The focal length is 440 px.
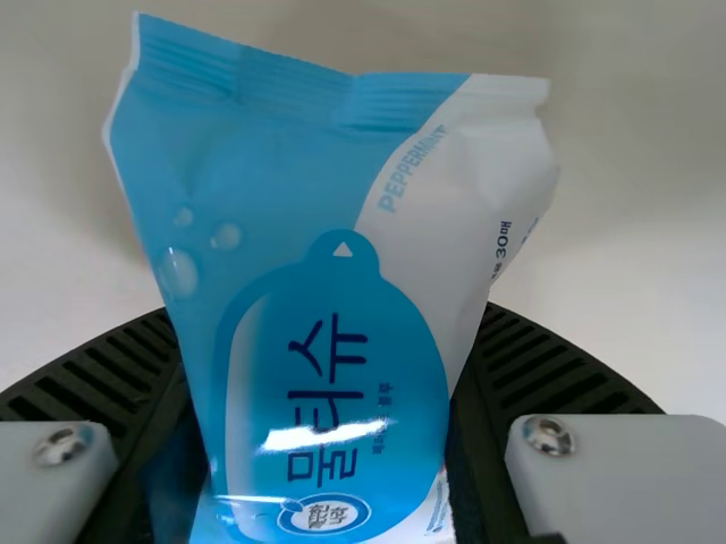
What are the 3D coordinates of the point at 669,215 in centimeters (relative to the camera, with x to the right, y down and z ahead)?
(10.8, -1.7, 15.4)

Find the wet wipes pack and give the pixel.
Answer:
(329, 385)

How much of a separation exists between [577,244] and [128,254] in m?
0.14

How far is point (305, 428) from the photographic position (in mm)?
82

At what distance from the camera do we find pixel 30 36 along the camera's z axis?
9.7cm

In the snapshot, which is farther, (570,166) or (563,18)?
(570,166)

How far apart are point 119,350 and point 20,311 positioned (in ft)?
0.20

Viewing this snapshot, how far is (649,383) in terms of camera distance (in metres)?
0.20

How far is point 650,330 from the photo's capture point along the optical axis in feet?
0.60

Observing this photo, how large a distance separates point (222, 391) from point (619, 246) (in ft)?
0.47

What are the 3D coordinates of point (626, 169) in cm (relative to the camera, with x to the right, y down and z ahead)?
(8.5, -3.1, 14.2)

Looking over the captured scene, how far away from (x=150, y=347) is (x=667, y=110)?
0.16 meters

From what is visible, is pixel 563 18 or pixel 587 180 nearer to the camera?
pixel 563 18

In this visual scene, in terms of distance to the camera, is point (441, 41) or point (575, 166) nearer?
point (441, 41)

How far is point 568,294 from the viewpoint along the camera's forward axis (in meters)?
0.16

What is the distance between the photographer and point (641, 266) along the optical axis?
16.3 cm

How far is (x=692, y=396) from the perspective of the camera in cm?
21.0

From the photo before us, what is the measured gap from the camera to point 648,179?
0.14 meters
